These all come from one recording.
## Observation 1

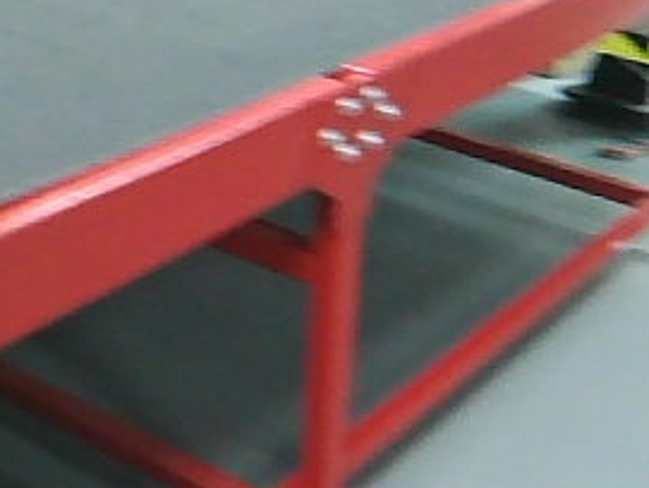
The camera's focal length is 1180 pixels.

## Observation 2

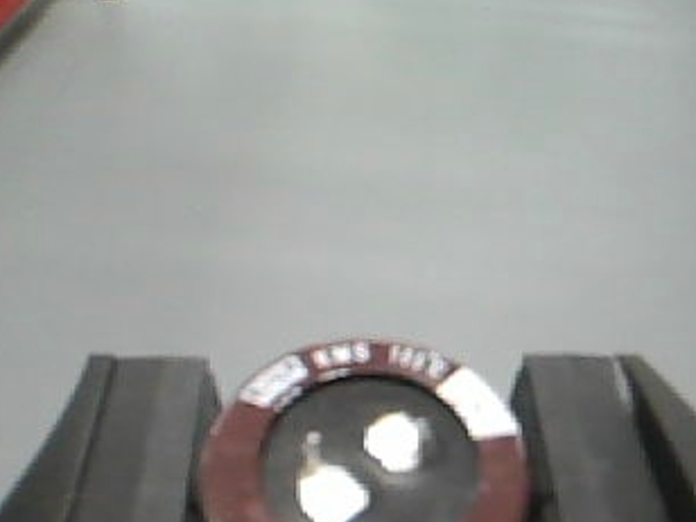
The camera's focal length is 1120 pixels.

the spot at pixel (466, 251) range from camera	6.1 feet.
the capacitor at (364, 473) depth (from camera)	0.3 feet.
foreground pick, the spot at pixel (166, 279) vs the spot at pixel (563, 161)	The spot at pixel (166, 279).
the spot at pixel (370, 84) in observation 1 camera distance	3.9 feet.
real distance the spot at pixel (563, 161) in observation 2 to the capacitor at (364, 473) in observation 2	6.6 feet.
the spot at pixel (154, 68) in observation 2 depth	7.5 feet.
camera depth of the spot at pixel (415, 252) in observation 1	7.6 feet.
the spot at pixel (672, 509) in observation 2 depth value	0.3 feet.
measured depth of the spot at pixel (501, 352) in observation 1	6.6 feet.
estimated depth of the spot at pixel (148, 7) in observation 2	8.1 feet.
